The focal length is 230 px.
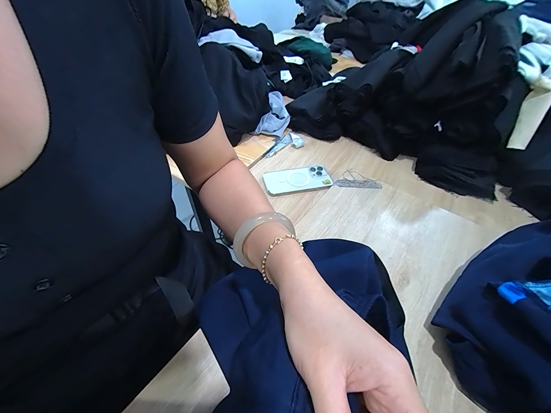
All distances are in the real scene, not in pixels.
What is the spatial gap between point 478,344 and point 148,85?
40.5cm

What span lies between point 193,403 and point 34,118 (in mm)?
295

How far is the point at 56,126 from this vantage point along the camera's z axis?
144mm

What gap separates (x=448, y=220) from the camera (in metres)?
0.446

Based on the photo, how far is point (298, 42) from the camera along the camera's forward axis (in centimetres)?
112.2

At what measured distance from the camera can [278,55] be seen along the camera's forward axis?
0.907 metres

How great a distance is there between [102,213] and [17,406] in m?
0.229

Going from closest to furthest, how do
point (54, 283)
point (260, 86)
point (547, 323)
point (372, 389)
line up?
point (372, 389) → point (54, 283) → point (547, 323) → point (260, 86)

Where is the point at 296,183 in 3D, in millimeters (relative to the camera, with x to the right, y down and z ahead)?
(50, -56, 557)

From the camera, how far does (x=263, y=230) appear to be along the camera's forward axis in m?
0.227

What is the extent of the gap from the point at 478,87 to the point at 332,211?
382 millimetres

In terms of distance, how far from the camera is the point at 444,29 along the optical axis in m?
0.612

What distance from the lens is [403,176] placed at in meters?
0.603

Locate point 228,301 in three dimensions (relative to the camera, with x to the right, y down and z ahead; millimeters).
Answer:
(-63, 128, 314)

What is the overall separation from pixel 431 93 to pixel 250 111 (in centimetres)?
42.6

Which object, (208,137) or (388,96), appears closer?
(208,137)

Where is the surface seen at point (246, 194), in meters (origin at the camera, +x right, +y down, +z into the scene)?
(-0.034, -0.015, 0.274)

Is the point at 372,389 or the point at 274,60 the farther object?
the point at 274,60

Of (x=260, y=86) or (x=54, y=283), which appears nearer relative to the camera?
(x=54, y=283)

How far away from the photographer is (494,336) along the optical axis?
243 mm

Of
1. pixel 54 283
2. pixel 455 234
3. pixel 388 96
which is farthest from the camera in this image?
pixel 388 96

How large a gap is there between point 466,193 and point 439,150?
121 millimetres

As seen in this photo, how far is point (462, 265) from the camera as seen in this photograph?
384 millimetres
